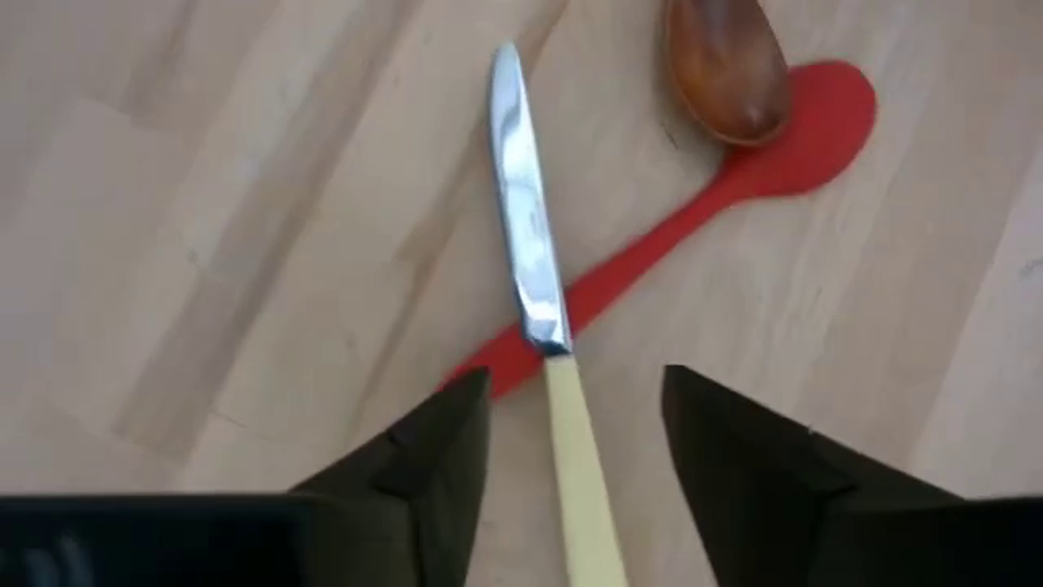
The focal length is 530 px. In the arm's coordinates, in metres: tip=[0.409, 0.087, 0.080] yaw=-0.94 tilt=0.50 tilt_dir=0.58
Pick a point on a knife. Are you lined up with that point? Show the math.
Knife: at (541, 326)
Going straight down, the gripper lands at: (547, 382)
Error right in the picture ≈ -0.002 m
Error up in the picture ≈ 0.018 m
Picture right, in the arm's axes = (cos(yaw), sin(yaw)) = (cos(-0.94), sin(-0.94)) = (0.590, -0.808)
Picture up, in the arm's axes = (-sin(yaw), cos(yaw)) = (0.808, 0.590)
Move = error right × picture right + error up × picture up = -0.002 × (0.590, -0.808) + 0.018 × (0.808, 0.590) = (0.013, 0.012) m
New position = tip + move = (0.409, 0.087) + (0.013, 0.012) = (0.422, 0.099) m
Length of the move = √(0.013² + 0.012²) = 0.018 m
Lined up (within 0.02 m)? 0.018 < 0.02, so yes
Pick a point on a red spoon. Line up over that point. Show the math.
Red spoon: at (716, 206)
Going straight down, the gripper lands at: (547, 382)
Error right in the picture ≈ 0.060 m
Error up in the picture ≈ 0.062 m
Picture right, in the arm's axes = (cos(yaw), sin(yaw)) = (cos(-0.94), sin(-0.94)) = (0.590, -0.808)
Picture up, in the arm's axes = (-sin(yaw), cos(yaw)) = (0.808, 0.590)
Move = error right × picture right + error up × picture up = 0.060 × (0.590, -0.808) + 0.062 × (0.808, 0.590) = (0.085, -0.012) m
New position = tip + move = (0.409, 0.087) + (0.085, -0.012) = (0.494, 0.075) m
Length of the move = √(0.085² + (-0.012)²) = 0.086 m
Lined up already (within 0.02 m)? 0.086 ≥ 0.02, so no
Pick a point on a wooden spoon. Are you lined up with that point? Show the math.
Wooden spoon: at (727, 69)
Going straight down, the gripper lands at: (547, 382)
Error right in the picture ≈ 0.061 m
Error up in the picture ≈ 0.106 m
Picture right, in the arm's axes = (cos(yaw), sin(yaw)) = (cos(-0.94), sin(-0.94)) = (0.590, -0.808)
Picture up, in the arm's axes = (-sin(yaw), cos(yaw)) = (0.808, 0.590)
Move = error right × picture right + error up × picture up = 0.061 × (0.590, -0.808) + 0.106 × (0.808, 0.590) = (0.122, 0.013) m
New position = tip + move = (0.409, 0.087) + (0.122, 0.013) = (0.531, 0.100) m
Length of the move = √(0.122² + 0.013²) = 0.123 m
Lined up (within 0.02 m)? 0.123 ≥ 0.02, so no
